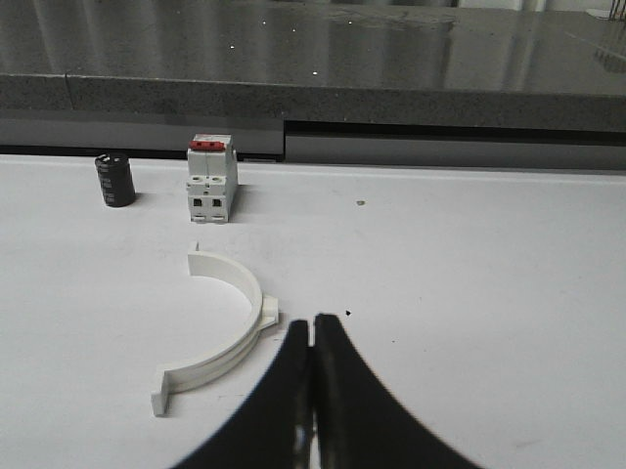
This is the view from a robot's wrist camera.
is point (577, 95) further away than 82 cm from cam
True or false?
False.
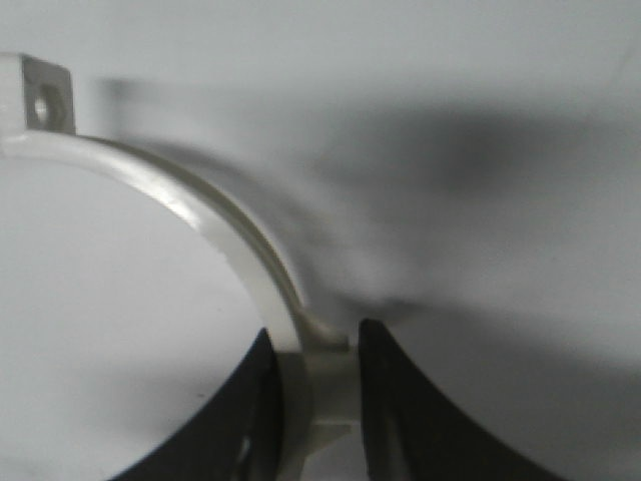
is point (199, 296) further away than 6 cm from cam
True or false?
True.
